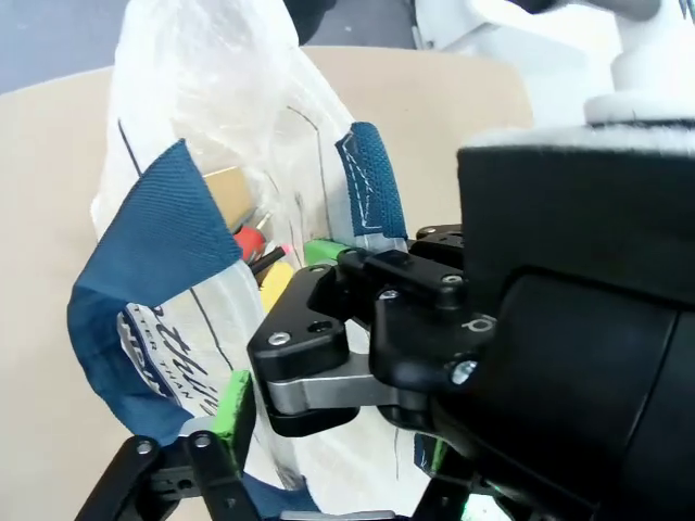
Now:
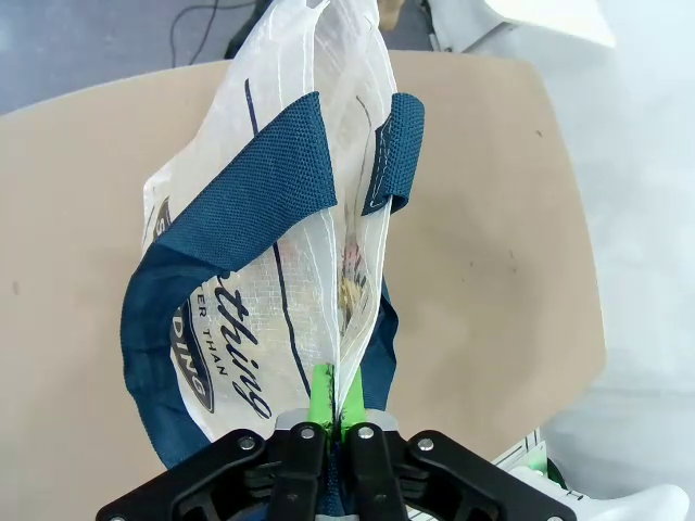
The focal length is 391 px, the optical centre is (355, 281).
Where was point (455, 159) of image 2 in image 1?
[432, 155]
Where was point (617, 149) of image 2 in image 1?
hidden
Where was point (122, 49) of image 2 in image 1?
[104, 29]
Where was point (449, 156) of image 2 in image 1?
[426, 153]
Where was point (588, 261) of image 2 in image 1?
hidden
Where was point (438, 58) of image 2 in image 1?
[421, 55]
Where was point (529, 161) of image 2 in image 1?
hidden
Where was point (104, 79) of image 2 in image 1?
[84, 59]
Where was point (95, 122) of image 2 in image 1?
[77, 105]
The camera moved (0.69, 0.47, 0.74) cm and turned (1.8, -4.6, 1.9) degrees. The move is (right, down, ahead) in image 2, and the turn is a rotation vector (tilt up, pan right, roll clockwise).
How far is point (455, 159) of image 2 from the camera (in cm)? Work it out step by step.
Match in image 1: (432, 155)
Lens distortion: small
With the camera's turn undone = (432, 155) rotated by (-1.8, 4.6, -1.9) degrees = (460, 163)
Parallax in x = 460 - 455 = 5 px, too small to triangulate
Estimated depth ≈ 49.8 cm
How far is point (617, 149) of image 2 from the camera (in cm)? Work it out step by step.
Match in image 1: hidden, so can't triangulate
Estimated depth ≈ 86.5 cm
